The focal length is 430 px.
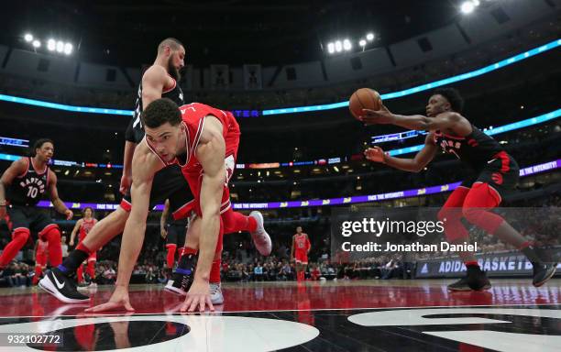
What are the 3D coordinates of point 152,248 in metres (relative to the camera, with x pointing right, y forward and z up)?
(-8.56, 28.98, -4.88)

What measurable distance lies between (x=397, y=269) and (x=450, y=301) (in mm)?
13230

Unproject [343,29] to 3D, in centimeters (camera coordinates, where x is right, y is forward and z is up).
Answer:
(409, 2820, 953)

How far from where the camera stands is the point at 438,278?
13.5 m

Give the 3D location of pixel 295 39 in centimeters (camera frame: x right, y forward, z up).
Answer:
(103, 2952, 928)

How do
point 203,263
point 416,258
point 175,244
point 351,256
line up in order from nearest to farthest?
1. point 203,263
2. point 175,244
3. point 416,258
4. point 351,256

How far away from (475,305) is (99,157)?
3264 centimetres

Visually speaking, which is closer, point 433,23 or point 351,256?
point 351,256

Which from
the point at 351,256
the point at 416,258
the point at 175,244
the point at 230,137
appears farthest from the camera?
the point at 351,256

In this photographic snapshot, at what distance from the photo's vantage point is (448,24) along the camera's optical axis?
26.2 meters

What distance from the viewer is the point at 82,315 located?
2326mm

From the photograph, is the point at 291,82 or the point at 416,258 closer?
the point at 416,258

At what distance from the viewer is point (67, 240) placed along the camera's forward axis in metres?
29.3

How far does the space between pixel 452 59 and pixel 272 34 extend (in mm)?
11541

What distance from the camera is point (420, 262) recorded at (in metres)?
15.0

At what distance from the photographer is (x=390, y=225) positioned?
28.5m

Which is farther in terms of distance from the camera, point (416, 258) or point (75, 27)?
point (75, 27)

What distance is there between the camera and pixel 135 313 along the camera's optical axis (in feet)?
7.92

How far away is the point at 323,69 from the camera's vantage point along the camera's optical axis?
3017 centimetres

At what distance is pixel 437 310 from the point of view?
2.43 m

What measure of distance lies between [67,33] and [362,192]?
2187 centimetres

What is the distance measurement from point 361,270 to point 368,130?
52.2ft

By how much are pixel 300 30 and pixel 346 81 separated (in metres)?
4.56
